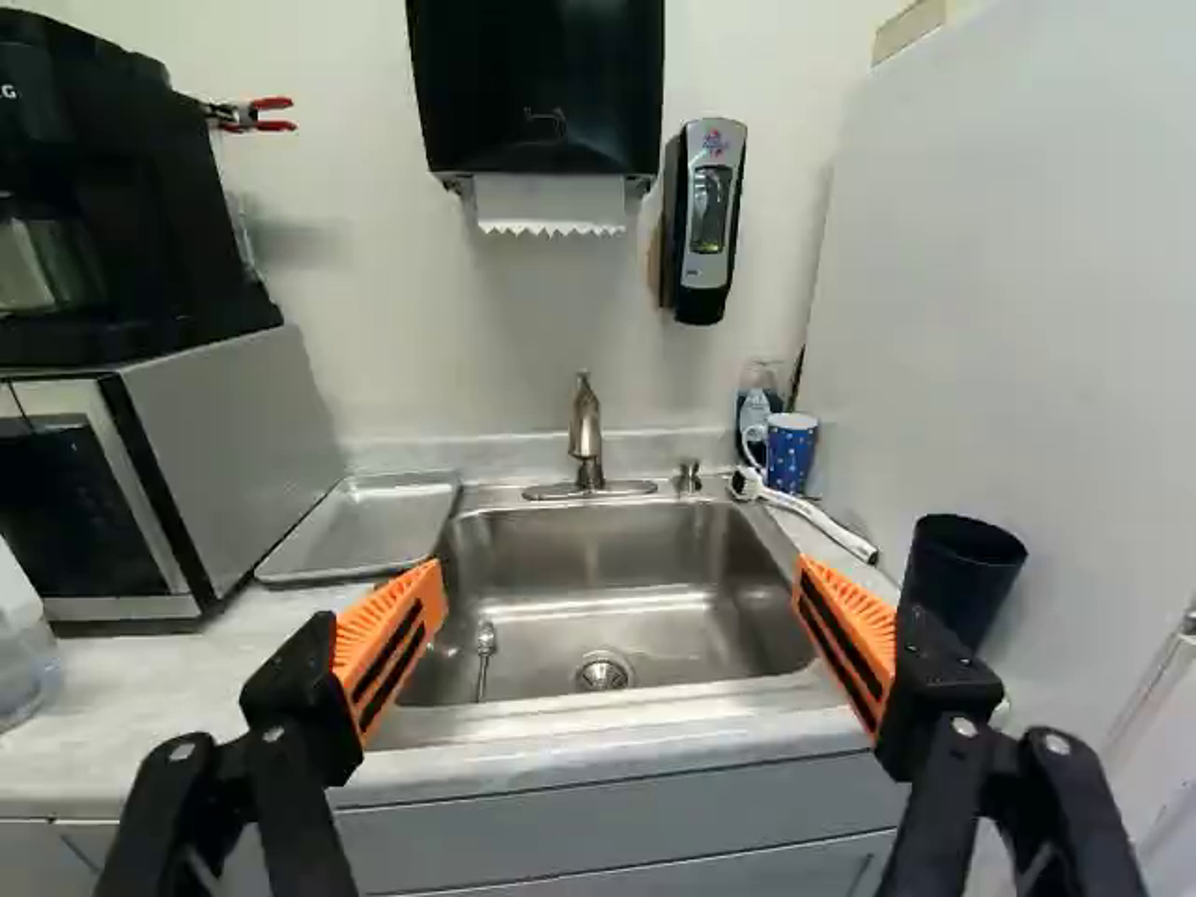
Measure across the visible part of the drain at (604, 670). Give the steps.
Real span: about 8.5 cm
Edges: (578, 670), (628, 670)
Span in the image = 628 - 578 = 50 px
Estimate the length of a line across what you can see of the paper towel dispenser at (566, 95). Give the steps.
Real span: about 28.8 cm
Edges: (417, 95), (662, 95)
Span in the image = 662 - 417 = 245 px
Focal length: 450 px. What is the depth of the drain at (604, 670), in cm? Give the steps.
Depth = focal length * real span / span in the image = 450 * 8.5 / 50 = 76.5 cm
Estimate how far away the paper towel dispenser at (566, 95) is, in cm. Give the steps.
Depth = focal length * real span / span in the image = 450 * 28.8 / 245 = 52.9 cm
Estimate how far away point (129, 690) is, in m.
0.466
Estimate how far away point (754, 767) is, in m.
0.441
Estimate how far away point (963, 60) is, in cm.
47.4
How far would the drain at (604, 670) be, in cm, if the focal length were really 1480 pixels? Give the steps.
Depth = focal length * real span / span in the image = 1480 * 8.5 / 50 = 251.6 cm
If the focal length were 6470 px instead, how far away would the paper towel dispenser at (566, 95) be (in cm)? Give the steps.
Depth = focal length * real span / span in the image = 6470 * 28.8 / 245 = 760.6 cm
